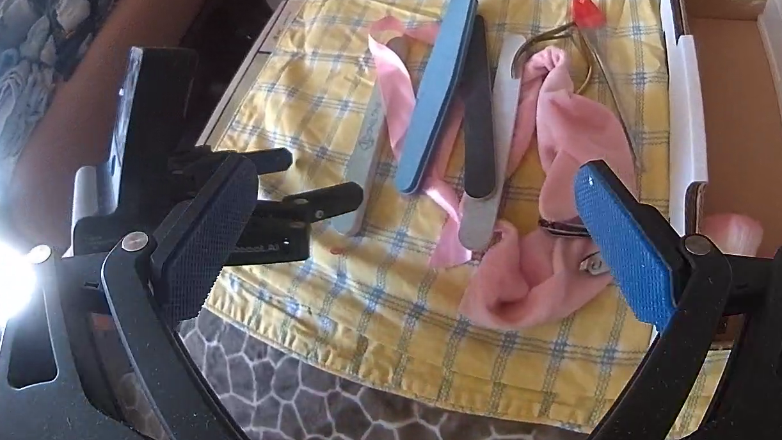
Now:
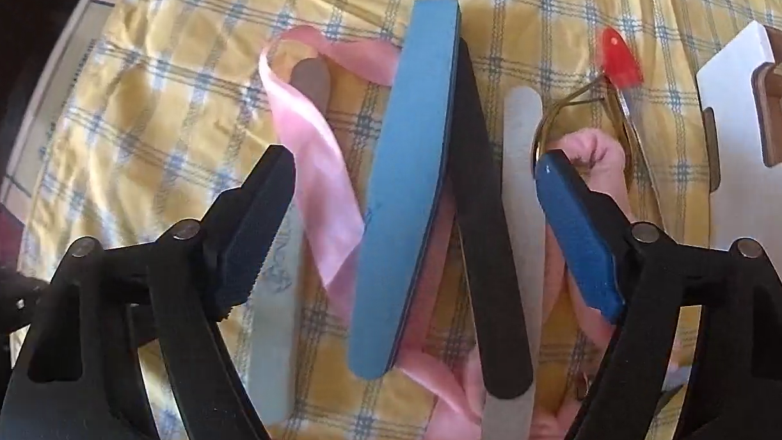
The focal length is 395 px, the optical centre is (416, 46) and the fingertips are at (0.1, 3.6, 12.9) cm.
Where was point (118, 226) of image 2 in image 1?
[279, 135]
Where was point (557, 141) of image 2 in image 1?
[529, 59]
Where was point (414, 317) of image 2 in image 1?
[437, 162]
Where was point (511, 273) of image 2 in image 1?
[489, 126]
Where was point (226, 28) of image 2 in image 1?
[351, 31]
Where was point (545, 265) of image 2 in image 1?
[515, 124]
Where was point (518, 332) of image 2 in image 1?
[490, 159]
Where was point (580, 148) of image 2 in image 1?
[542, 59]
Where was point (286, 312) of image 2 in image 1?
[367, 160]
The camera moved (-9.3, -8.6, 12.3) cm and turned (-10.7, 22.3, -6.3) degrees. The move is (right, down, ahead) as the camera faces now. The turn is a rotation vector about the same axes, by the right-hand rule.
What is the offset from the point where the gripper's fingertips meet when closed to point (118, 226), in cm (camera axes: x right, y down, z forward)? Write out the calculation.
Same point in image 1: (279, 135)
Lens distortion: too large to triangulate
Depth ≈ 13.8 cm
Right of the camera ≈ -14.7 cm
Down from the camera ≈ 8.9 cm
Offset = (right, down, depth) − fingertips = (-14.7, 8.9, 13.8) − (0.1, 3.6, 12.9) = (-14.8, 5.3, 0.9) cm
If I closed now, would that point be between the fingertips? no
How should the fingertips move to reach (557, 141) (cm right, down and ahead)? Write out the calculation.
Same point in image 1: (529, 59)
Lens distortion: small
Without the rotation = (529, 59) rotated by (10.7, -22.3, 6.3) degrees = (374, -12)
Shift in x = 374 − 557 = -183 px
Pixels from centre = 374 − 416 = -42 px
Depth = (focal length × move right − pixels from centre × move ahead) ÷ shift = (395 × (-9.3) − (-42) × 12.3) ÷ (-183) = (-3673.5 − (-516.6)) ÷ (-183) = -3156.9 ÷ (-183) = 17.3 cm
Right of the camera ≈ 6.6 cm
Down from the camera ≈ 4.4 cm
Offset = (right, down, depth) − fingertips = (6.6, 4.4, 17.3) − (0.1, 3.6, 12.9) = (6.5, 0.8, 4.4) cm
If I closed now, would that point be between the fingertips? no
